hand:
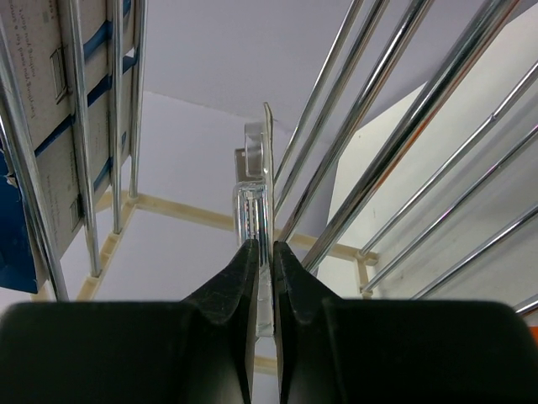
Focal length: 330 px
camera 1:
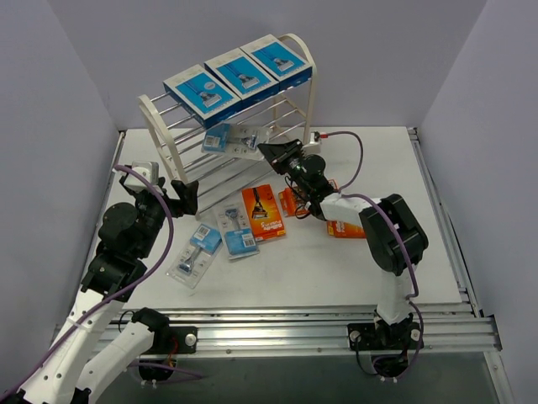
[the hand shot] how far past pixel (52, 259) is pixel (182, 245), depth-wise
46.2 centimetres
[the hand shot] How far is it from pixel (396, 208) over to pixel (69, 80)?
41.1 centimetres
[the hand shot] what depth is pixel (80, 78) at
18.9 centimetres
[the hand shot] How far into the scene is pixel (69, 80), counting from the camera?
18.9 centimetres
